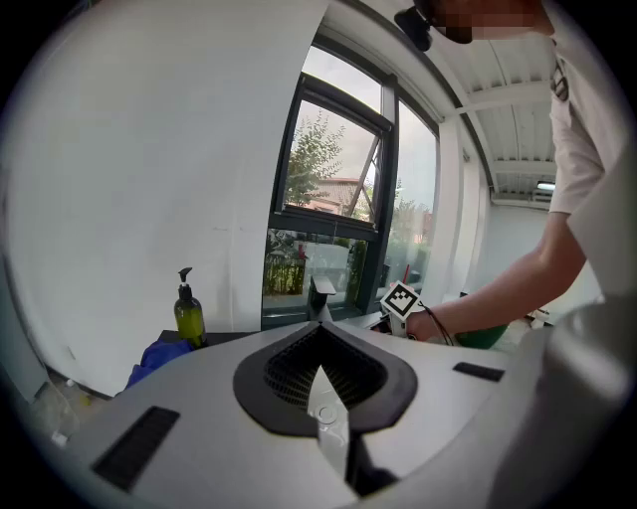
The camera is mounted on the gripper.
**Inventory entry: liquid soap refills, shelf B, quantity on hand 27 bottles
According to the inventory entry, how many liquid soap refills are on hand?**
There are 27 bottles of liquid soap refills on hand.

**Depth difference? pixel [421, 180] vs. the point at [320, 293]. Roughly is fine. Answer in a sentence.**
That's about 104 centimeters.

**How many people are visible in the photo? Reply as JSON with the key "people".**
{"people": 1}

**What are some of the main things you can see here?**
There is a pump bottle, a blue cloth, a dark-framed window, a person in a white T-shirt and a black-and-white square marker.

**distance from camera to pixel [309, 155]? Roughly is fine. Answer in a sentence.**
That's 76 centimeters.

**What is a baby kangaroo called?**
A joey

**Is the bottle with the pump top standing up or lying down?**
Standing upright

**What's the 3D distance the point at [320, 293] to pixel [234, 167]? Roughly is fine. Tell me briefly.**
40 centimeters or so.

**Can you tell how far pixel [447, 247] is from the camera? Roughly is fine. Tell me briefly.**
Maybe 121 centimeters.

